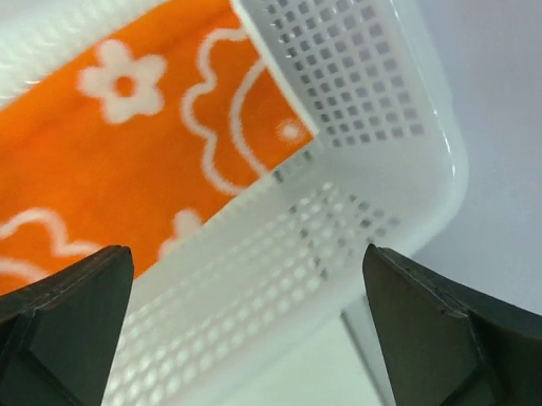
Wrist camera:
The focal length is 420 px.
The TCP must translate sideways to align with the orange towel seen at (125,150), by 7.3 centimetres to the left.
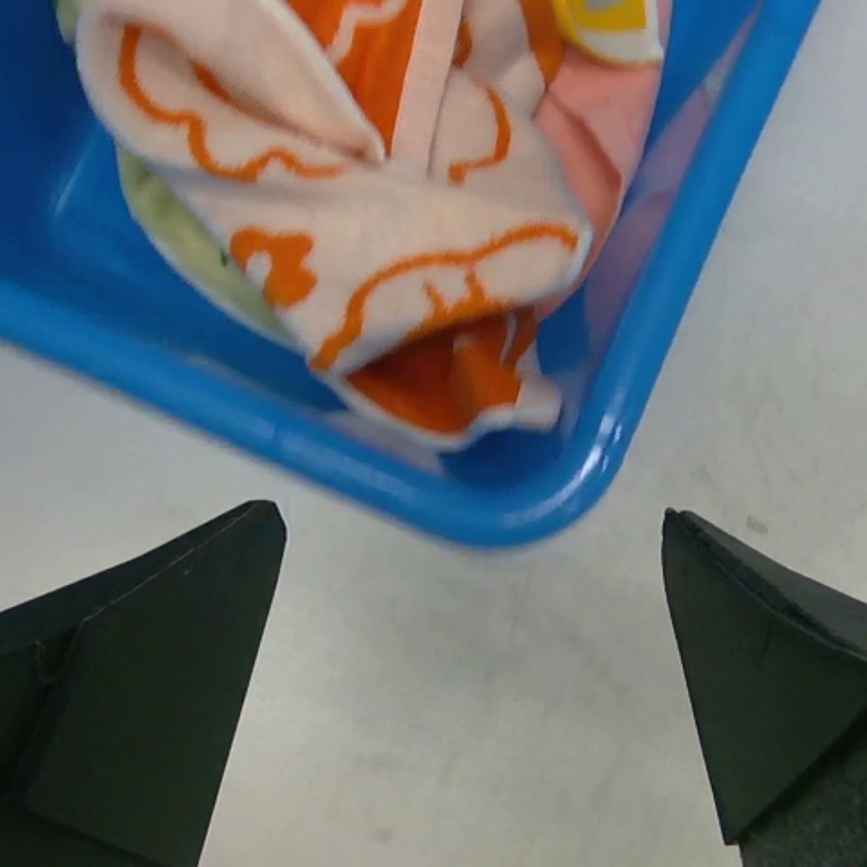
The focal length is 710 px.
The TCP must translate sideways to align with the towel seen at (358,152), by 4.9 centimetres to the left.
